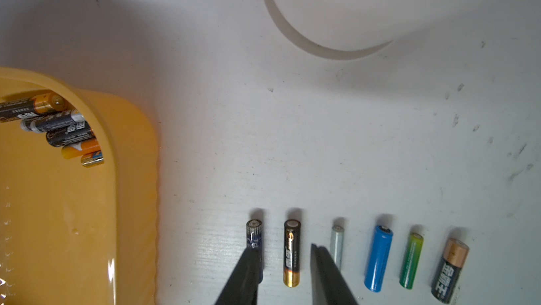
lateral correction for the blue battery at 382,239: right
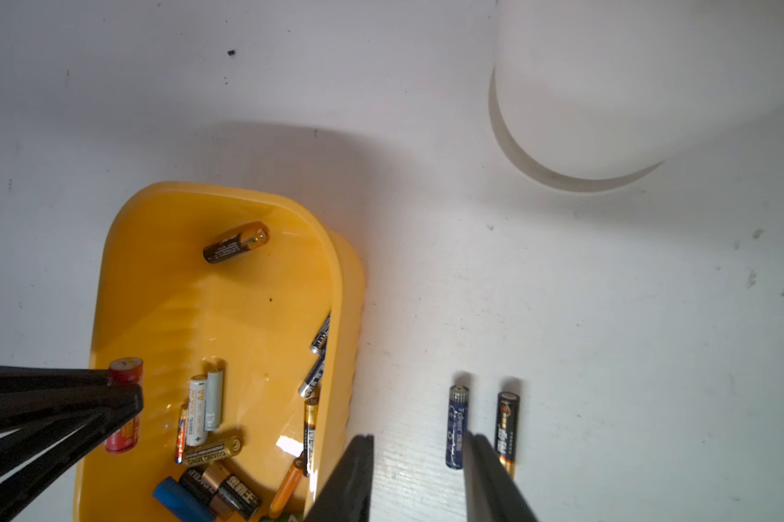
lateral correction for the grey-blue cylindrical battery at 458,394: right
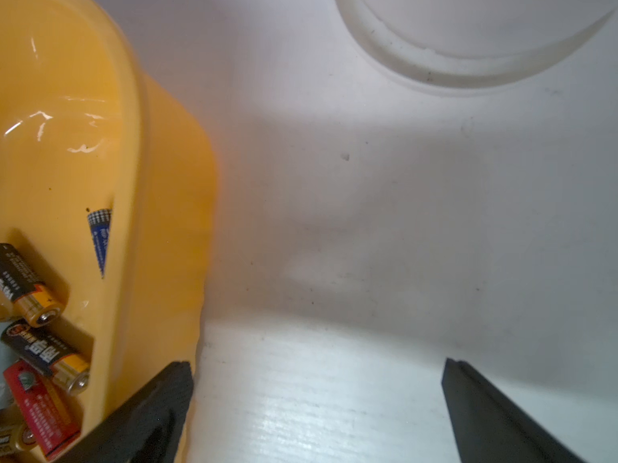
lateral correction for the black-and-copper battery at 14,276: left
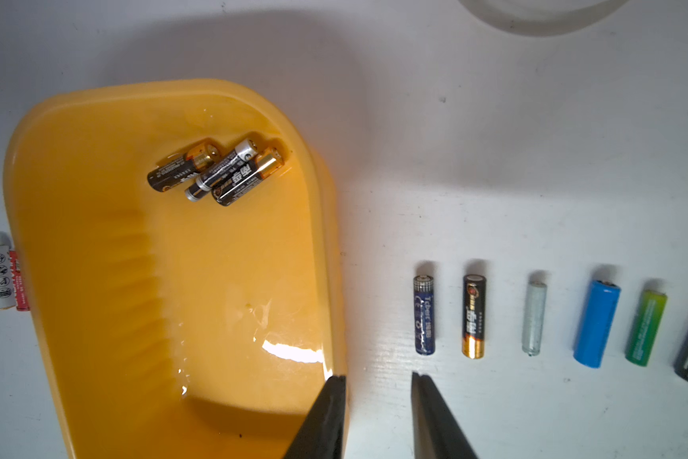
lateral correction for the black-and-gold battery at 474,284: right
